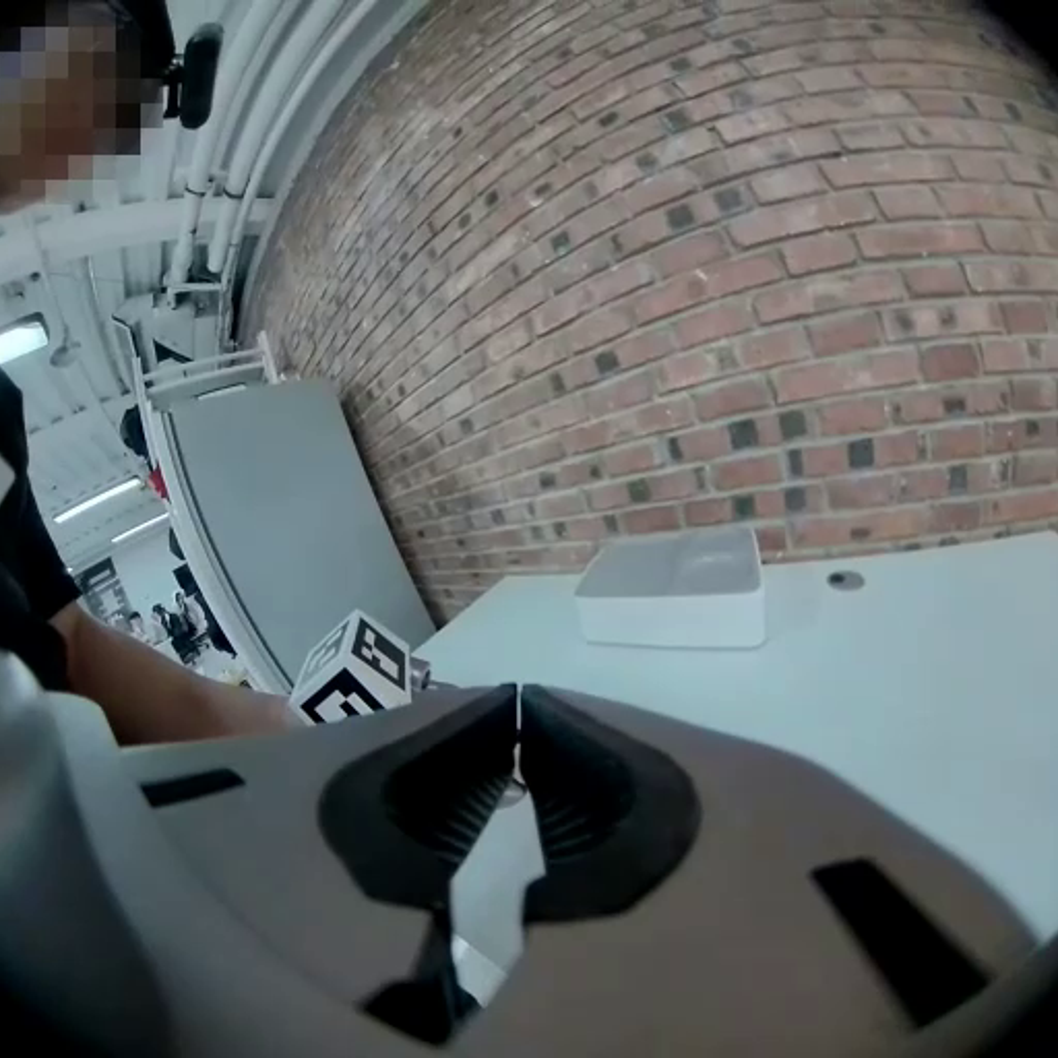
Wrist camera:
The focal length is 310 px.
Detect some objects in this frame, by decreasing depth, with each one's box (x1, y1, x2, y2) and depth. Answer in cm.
1. gray whiteboard: [169, 380, 434, 680]; 71.2 cm
2. white rectangular bin: [577, 525, 765, 649]; 35.2 cm
3. black and white marker cube: [289, 610, 411, 723]; 17.8 cm

